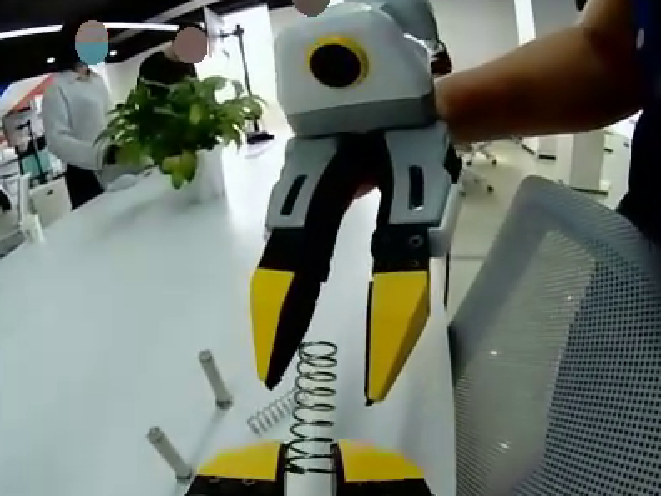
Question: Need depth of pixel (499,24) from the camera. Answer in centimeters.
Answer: 378.5 cm

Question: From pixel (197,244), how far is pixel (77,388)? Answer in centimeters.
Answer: 34.2 cm

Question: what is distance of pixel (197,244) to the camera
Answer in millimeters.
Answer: 592 mm

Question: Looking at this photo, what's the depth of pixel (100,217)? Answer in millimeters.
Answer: 885 mm

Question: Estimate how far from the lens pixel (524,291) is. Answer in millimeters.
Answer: 251 mm

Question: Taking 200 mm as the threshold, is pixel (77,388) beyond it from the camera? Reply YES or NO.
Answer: YES

